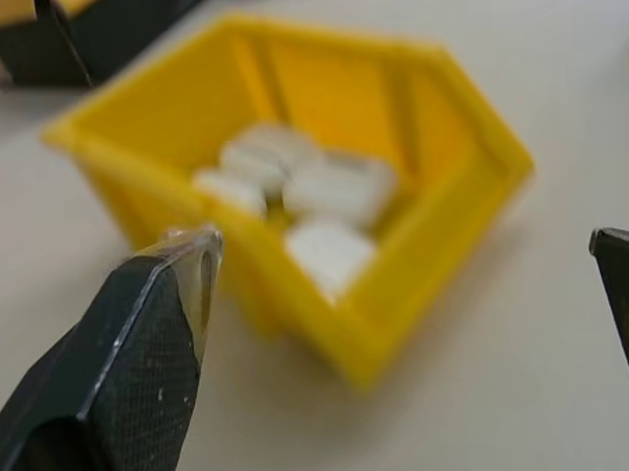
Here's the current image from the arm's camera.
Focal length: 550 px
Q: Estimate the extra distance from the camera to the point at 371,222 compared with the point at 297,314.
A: 7.3 centimetres
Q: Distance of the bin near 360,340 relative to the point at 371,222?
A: 8.2 centimetres
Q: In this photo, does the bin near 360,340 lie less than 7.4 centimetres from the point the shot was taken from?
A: No
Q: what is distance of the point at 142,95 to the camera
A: 27.7 centimetres
